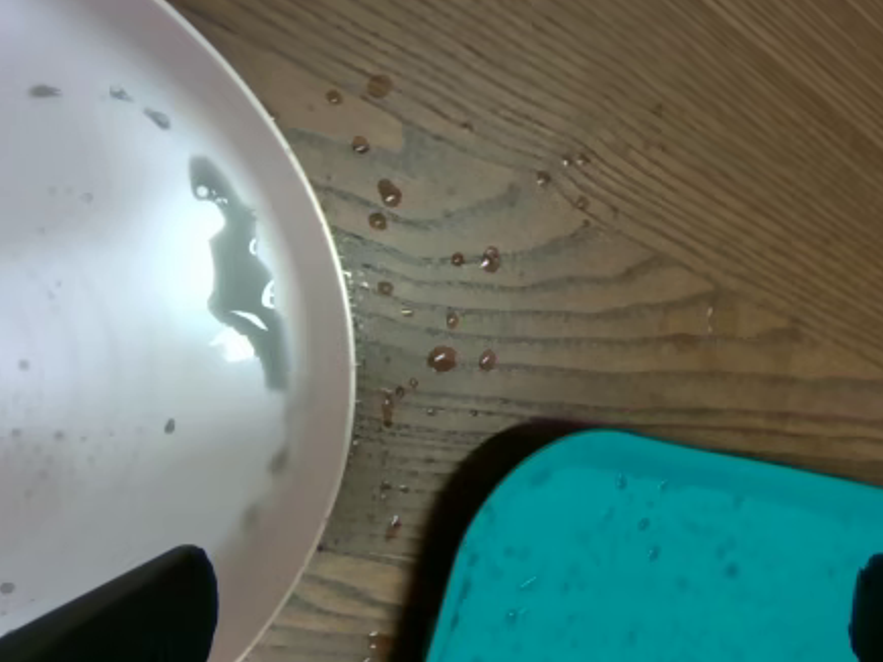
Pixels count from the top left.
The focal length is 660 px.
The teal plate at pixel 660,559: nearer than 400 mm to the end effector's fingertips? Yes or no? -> yes
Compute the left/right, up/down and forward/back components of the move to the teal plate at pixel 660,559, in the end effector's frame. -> 48 mm to the right, 108 mm down, 117 mm forward
